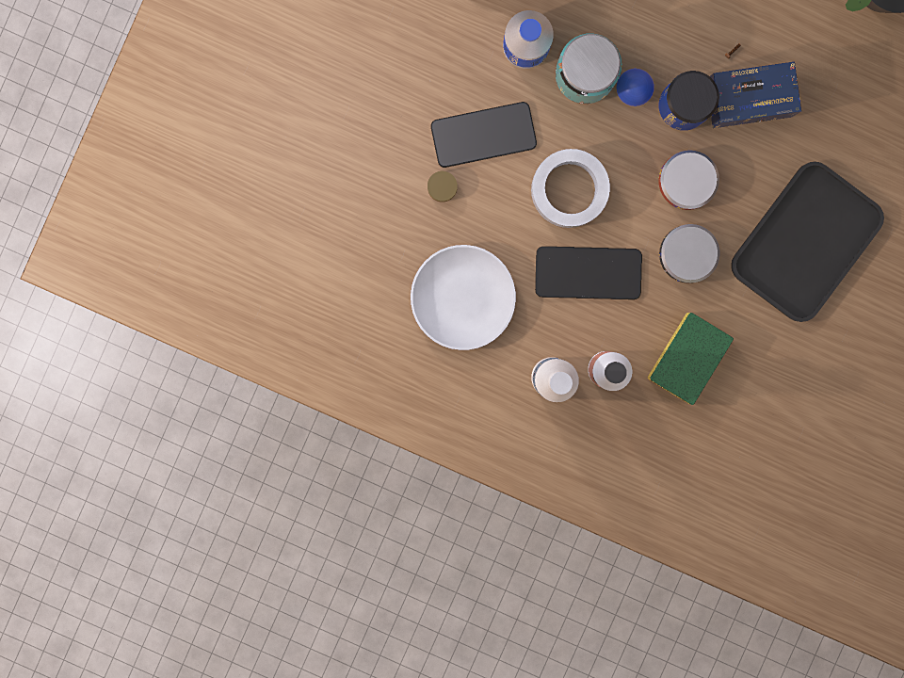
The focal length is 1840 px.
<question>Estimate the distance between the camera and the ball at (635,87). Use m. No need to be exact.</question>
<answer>Maybe 2.6 metres.</answer>
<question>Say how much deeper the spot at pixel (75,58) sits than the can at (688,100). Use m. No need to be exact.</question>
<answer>The spot at pixel (75,58) sits 0.9 metres further back.</answer>
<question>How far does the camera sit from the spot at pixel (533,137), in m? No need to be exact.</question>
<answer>Its depth is about 2.7 metres.</answer>
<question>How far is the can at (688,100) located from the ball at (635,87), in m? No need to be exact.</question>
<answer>My estimate is 0.1 metres.</answer>
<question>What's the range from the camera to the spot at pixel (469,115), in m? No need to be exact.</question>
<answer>Roughly 2.7 metres from the viewpoint.</answer>
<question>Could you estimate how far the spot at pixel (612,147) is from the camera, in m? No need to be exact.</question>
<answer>2.7 metres or so.</answer>
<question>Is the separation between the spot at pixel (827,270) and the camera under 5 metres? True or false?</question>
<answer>True.</answer>
